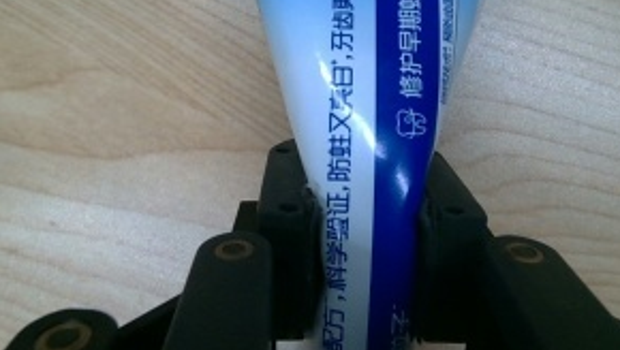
Where along the depth axis is the soft plastic toothpaste tube at x=375, y=109, counting from the camera? Reply in plain English. -> Roughly 7.0 cm.
Can you estimate how far pixel x=471, y=54 is from the light wooden table at x=97, y=86? Reply in plain English. -> Around 9.6 cm, point to point.
Distance of pixel x=35, y=284 from the lens? Reply in plain English. -> Estimated at 12.5 cm.
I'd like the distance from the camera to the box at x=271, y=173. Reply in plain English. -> I don't see any box in this image.
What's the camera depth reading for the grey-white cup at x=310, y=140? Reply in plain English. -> This photo doesn't show any grey-white cup.
